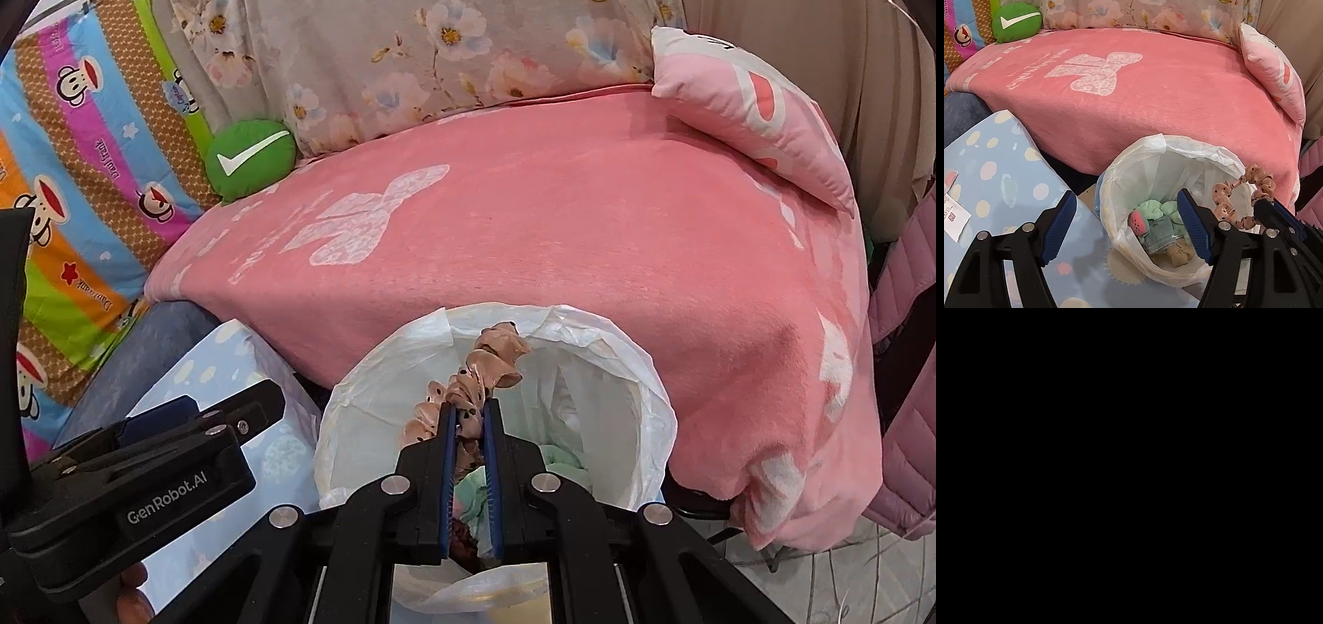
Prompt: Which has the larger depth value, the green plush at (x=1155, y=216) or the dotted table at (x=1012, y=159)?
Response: the green plush

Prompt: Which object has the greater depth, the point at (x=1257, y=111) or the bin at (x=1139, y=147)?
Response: the point at (x=1257, y=111)

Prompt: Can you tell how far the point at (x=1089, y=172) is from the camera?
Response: approx. 465 millimetres

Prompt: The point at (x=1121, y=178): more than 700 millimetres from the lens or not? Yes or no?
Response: no

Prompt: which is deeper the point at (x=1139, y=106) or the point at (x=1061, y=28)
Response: the point at (x=1061, y=28)

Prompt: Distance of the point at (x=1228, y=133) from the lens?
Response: approx. 305 millimetres

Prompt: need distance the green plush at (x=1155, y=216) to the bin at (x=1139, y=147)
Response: approx. 212 millimetres

